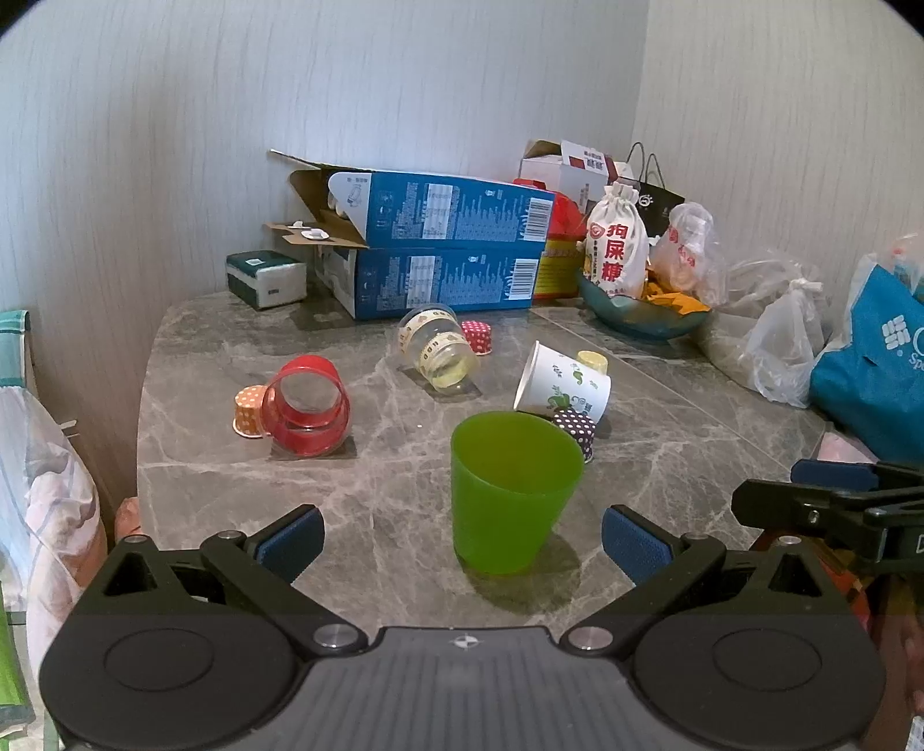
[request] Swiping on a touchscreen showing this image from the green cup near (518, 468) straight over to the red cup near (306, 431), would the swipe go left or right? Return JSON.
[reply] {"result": "left"}
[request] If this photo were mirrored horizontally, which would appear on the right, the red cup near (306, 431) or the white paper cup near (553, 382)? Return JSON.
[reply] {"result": "the red cup"}
